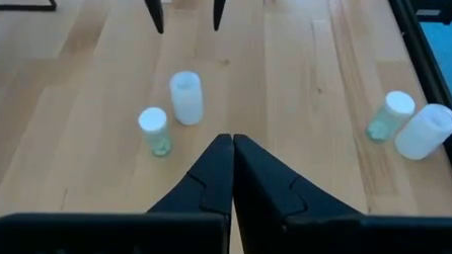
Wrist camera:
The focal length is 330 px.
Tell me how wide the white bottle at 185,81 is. Roughly 1.3 in
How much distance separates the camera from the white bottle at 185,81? Roughly 13.5 in
